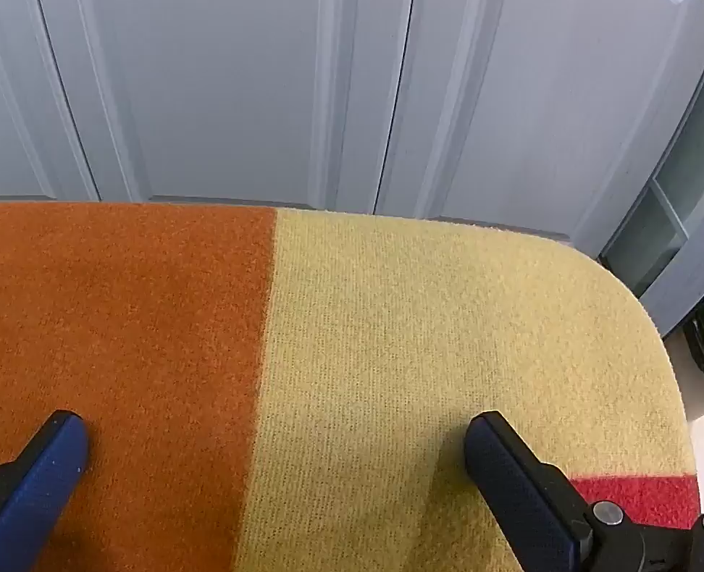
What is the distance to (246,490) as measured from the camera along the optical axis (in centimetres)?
9.9

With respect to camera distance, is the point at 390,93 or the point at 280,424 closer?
the point at 280,424

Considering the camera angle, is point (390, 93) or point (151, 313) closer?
point (151, 313)

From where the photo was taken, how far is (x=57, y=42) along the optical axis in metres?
0.411

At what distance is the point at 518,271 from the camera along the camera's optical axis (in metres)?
0.154

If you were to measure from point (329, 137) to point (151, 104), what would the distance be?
24.2 centimetres

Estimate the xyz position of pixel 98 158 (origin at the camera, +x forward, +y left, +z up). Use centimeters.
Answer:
(57.3, 37.4, 19.7)

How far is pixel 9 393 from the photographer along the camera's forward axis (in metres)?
0.100

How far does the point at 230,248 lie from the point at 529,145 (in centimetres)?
55.4

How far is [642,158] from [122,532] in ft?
2.491

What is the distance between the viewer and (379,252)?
150 millimetres

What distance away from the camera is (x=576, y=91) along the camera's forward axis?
49.7 centimetres

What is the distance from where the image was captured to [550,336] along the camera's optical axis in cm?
13.9

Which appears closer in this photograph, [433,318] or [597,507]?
[597,507]

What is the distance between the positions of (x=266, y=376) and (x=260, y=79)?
0.473m

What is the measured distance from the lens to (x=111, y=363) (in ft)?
0.369

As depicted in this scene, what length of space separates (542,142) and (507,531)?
594 mm

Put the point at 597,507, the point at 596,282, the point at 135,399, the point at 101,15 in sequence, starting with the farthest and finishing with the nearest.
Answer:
the point at 101,15 → the point at 596,282 → the point at 135,399 → the point at 597,507

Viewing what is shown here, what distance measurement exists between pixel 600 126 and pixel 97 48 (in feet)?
2.228

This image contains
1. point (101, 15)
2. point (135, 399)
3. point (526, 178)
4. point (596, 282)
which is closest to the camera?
point (135, 399)

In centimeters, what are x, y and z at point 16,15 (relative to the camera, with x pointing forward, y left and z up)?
(36.3, 39.8, 35.0)

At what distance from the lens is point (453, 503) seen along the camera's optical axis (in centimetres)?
10.4

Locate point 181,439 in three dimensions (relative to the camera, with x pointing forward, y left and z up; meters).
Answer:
(0.104, 0.043, -0.040)
